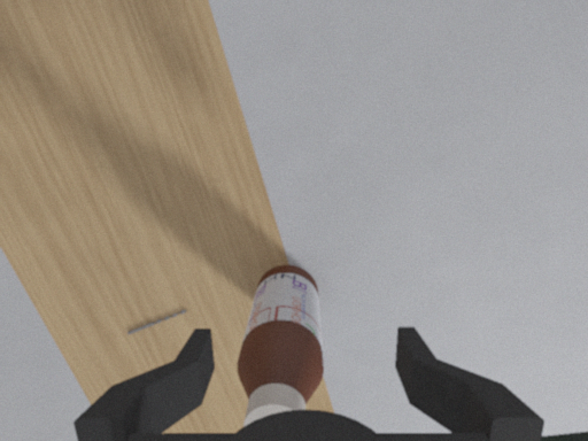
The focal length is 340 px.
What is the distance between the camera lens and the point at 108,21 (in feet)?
0.751

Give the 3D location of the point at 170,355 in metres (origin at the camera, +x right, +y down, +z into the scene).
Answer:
(-0.112, 0.123, 0.312)

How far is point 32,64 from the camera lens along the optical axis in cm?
23.9

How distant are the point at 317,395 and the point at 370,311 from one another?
100 millimetres

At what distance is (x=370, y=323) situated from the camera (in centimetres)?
29.6

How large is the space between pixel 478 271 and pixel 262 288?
0.174 meters

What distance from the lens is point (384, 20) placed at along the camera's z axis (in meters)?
0.224

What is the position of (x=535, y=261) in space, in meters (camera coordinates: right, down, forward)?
(0.193, 0.032, 0.273)

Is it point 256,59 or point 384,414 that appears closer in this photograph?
point 256,59

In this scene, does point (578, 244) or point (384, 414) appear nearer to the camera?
point (578, 244)

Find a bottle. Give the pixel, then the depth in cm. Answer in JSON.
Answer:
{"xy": [281, 343], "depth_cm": 19.0}

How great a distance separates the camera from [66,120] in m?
0.250

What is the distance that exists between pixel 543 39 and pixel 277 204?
0.690 ft

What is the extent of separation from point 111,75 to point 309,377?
0.237 m

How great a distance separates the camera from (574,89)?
0.766 ft

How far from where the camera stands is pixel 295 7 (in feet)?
0.734

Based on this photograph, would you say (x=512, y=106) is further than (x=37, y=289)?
No

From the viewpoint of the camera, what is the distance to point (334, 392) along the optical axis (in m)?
0.320
